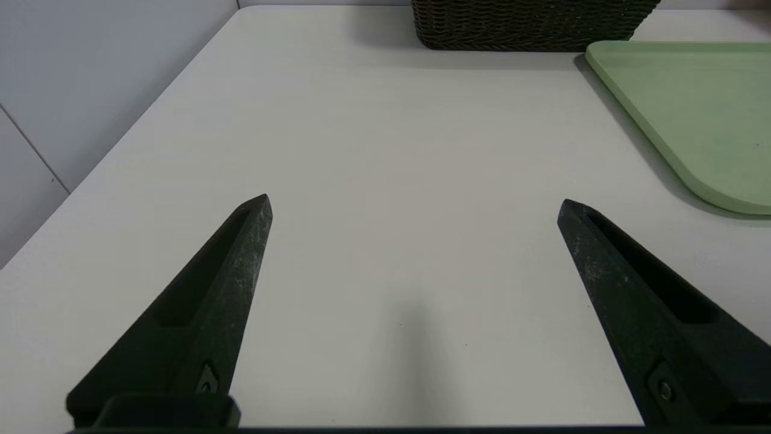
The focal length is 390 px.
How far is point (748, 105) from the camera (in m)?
0.342
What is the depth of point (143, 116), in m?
0.339
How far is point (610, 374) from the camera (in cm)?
17.6
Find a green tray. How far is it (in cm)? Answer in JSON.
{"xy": [689, 86], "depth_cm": 36.9}
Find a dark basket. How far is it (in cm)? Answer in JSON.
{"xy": [459, 25], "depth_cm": 41.1}
